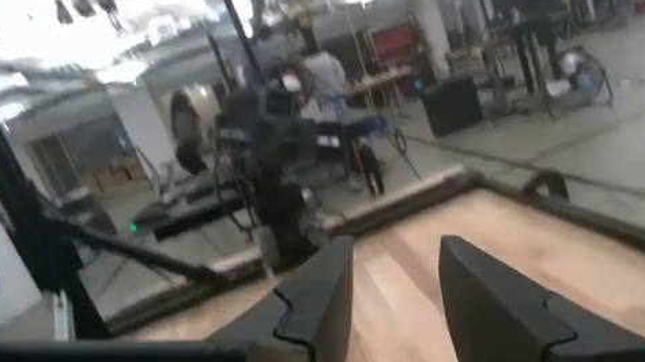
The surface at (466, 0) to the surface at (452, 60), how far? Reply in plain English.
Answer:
Straight-line distance, the surface at (466, 0) to the surface at (452, 60): 2.1 feet.
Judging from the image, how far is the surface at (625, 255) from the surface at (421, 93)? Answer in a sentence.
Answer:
Measured point to point, the surface at (625, 255) and the surface at (421, 93) are 15.5 feet apart.
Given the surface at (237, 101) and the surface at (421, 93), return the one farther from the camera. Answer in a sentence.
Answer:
Given the surface at (237, 101) and the surface at (421, 93), the farther one from the lens is the surface at (421, 93).
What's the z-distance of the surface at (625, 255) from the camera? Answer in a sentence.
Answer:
The photo places the surface at (625, 255) at a depth of 1.5 feet.
